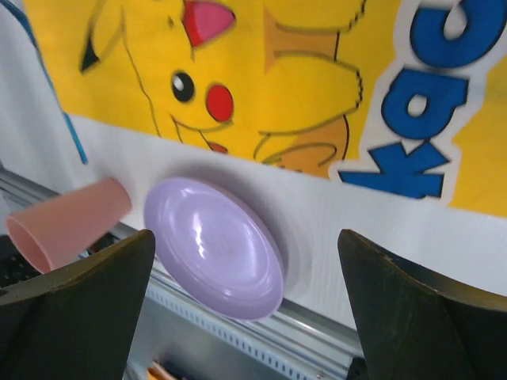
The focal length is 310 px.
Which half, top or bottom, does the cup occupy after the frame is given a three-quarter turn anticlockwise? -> Top
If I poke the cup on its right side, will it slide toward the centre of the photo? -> No
